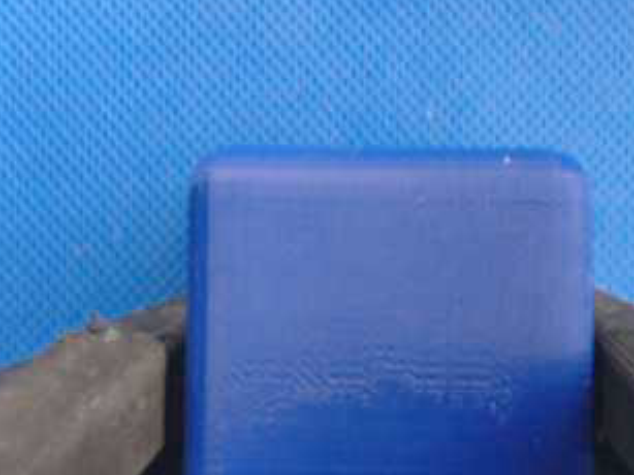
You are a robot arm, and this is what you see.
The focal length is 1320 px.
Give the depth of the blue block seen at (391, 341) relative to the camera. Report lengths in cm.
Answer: Roughly 13.3cm.
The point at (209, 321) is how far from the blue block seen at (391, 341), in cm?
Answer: Roughly 1.9cm.
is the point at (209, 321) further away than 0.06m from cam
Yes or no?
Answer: Yes.
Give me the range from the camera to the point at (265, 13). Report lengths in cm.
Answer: Roughly 17.7cm.
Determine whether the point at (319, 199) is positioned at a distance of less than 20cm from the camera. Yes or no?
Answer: Yes.
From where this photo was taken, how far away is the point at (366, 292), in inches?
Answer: Roughly 5.2in.
